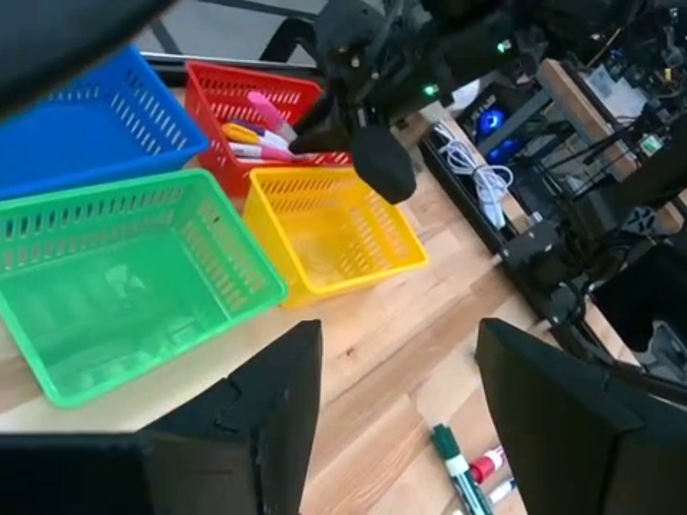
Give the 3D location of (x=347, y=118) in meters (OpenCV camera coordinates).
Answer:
(0.003, -0.103, 0.344)

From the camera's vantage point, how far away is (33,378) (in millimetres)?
261

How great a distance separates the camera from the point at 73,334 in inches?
11.14

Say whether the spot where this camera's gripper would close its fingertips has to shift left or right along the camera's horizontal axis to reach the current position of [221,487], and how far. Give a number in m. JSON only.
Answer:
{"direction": "left", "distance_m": 0.027}

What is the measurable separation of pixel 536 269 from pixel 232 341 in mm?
429

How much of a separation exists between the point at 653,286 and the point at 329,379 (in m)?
2.23

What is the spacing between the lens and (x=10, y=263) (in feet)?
0.91

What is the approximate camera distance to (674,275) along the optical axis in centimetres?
199.4

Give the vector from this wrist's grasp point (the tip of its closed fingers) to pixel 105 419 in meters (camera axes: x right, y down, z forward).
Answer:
(-0.151, 0.073, 0.160)

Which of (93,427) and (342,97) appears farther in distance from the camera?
(342,97)

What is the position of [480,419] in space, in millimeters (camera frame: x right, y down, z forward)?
(134, 158, 445)

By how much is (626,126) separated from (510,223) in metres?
1.41

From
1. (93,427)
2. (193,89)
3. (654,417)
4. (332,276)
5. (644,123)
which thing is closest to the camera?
(654,417)

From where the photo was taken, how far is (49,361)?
268mm

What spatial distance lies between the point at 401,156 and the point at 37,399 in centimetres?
28.0

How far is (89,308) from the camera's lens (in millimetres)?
297

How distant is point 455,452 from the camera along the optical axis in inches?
15.08

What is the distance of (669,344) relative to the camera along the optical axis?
2021 millimetres

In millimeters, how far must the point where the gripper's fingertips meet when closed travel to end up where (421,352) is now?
353

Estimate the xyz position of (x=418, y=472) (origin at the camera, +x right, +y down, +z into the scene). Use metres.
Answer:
(0.061, 0.174, 0.370)

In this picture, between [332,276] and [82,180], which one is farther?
[332,276]

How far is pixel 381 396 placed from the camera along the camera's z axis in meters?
0.39

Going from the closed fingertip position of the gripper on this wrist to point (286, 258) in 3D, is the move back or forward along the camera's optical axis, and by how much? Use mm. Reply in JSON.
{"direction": "forward", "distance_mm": 235}

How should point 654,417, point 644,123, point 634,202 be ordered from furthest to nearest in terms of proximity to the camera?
point 644,123 → point 634,202 → point 654,417

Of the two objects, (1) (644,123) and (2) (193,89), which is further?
(1) (644,123)

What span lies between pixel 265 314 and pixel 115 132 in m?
0.19

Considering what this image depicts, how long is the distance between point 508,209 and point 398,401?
18.03 inches
